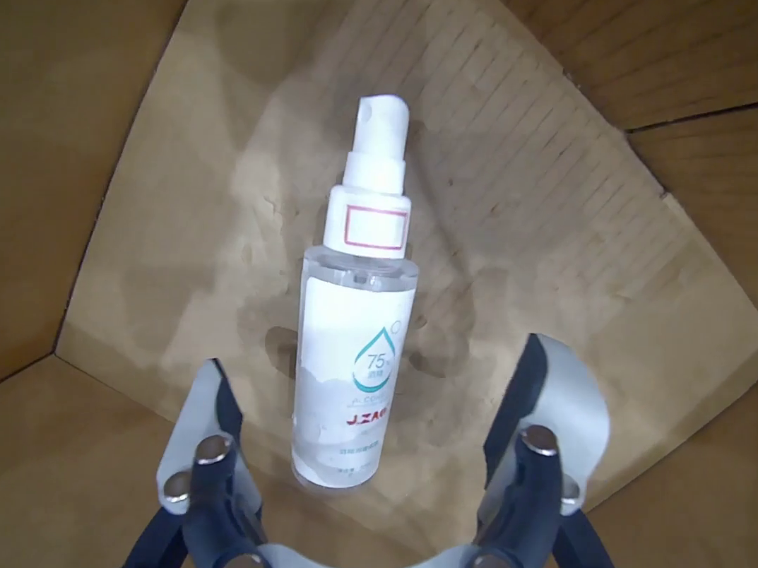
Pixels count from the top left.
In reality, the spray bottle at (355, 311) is 36 millimeters wide.
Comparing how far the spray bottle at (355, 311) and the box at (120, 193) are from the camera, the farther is the box.
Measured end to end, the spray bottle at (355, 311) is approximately 128 millimeters.
